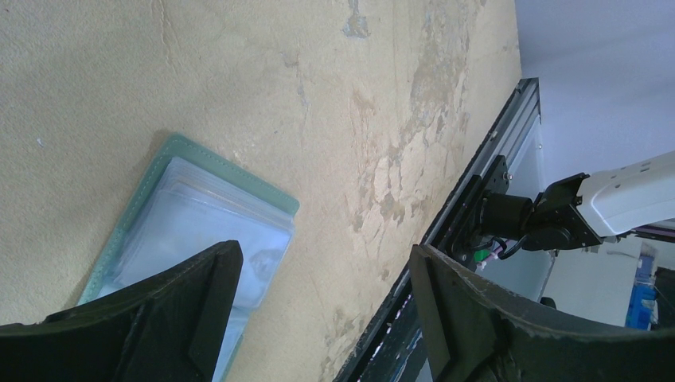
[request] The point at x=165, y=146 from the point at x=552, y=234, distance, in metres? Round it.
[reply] approx. 0.44 metres
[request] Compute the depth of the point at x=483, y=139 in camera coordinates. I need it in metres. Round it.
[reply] approx. 0.50 metres
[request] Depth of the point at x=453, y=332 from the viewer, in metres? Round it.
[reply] approx. 0.10 metres
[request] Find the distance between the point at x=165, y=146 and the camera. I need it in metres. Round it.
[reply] approx. 0.19 metres
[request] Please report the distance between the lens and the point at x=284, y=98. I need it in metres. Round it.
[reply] approx. 0.24 metres
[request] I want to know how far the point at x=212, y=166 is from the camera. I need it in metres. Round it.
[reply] approx. 0.20 metres
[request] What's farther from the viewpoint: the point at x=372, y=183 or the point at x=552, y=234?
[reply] the point at x=552, y=234
